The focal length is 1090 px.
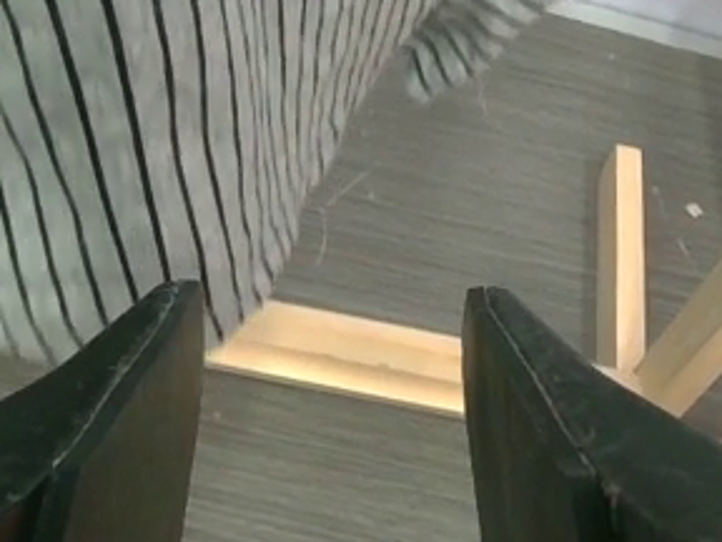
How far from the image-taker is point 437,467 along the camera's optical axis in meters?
0.420

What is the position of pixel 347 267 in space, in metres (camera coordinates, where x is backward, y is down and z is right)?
(-0.460, -0.002, -0.006)

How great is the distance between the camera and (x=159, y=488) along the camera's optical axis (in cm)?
11.7

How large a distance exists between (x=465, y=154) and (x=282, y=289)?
0.116 m

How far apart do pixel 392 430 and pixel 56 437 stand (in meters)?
0.338

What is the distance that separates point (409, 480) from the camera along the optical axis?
1.362ft

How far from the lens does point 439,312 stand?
457 mm

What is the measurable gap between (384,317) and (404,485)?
72 mm

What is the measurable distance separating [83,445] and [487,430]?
0.165ft

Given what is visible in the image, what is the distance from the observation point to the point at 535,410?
0.325 ft

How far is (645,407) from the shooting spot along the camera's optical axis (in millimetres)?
102

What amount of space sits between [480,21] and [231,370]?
21.4 cm

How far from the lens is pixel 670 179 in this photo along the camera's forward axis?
51.7cm

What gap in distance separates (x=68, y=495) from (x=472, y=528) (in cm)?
34.4

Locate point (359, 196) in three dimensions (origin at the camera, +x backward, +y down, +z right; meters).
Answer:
(-0.481, -0.033, -0.001)

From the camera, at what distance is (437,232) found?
0.478 m

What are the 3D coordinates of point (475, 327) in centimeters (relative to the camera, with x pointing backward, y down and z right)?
(-13.9, 0.7, 1.4)

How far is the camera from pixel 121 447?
3.83 inches
